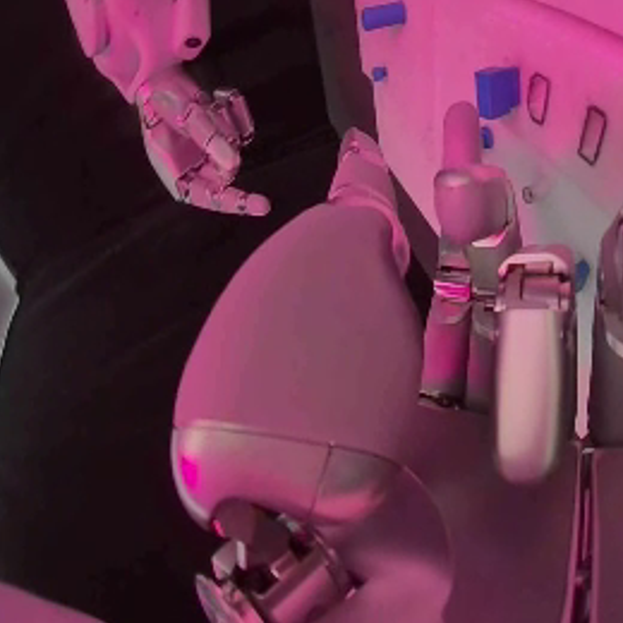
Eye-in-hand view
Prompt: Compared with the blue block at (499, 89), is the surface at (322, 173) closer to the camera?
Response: No.

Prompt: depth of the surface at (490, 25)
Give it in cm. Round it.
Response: 14 centimeters from the camera.

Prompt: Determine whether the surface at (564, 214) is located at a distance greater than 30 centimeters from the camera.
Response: No.

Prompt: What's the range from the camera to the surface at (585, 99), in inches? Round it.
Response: I'd estimate 4 inches.

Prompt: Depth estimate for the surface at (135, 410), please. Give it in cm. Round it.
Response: Looks like 74 centimeters.

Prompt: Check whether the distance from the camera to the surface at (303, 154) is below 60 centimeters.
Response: No.

